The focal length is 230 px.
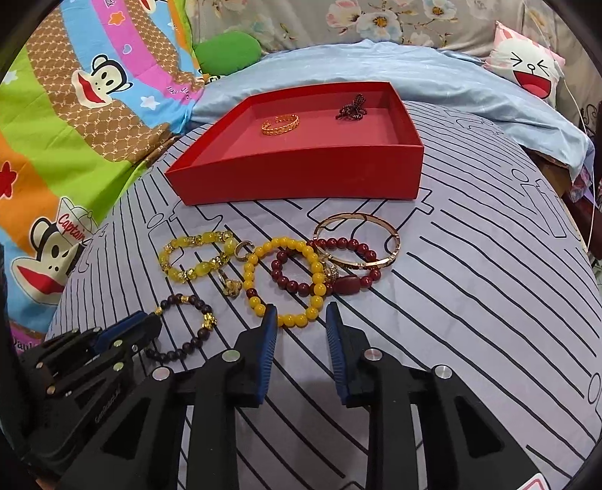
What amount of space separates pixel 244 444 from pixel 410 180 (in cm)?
21.2

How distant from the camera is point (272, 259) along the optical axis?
17.4 centimetres

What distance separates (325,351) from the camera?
12.4 centimetres

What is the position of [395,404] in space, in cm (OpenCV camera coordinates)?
(2.7, 4.4, 5.0)

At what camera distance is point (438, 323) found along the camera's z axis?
11.6 centimetres

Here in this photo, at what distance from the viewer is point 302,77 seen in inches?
17.20

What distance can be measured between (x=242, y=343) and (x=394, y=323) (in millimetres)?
87

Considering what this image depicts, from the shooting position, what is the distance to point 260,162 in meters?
0.18

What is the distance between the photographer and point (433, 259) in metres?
0.14

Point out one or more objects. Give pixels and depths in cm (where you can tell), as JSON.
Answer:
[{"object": "yellow bead bracelet", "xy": [250, 268]}, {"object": "gold ring", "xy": [280, 124]}, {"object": "red box", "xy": [301, 173], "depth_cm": 18.1}]

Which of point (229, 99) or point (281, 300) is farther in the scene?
point (229, 99)

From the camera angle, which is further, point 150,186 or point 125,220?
point 150,186

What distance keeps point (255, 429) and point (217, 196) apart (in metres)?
0.20

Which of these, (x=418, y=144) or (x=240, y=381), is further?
(x=418, y=144)

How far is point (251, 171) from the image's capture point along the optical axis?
188 mm

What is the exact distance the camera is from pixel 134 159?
381mm

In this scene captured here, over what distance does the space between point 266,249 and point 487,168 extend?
0.814 feet

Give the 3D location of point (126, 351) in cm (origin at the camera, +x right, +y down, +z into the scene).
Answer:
(-11.0, 6.5, 10.5)
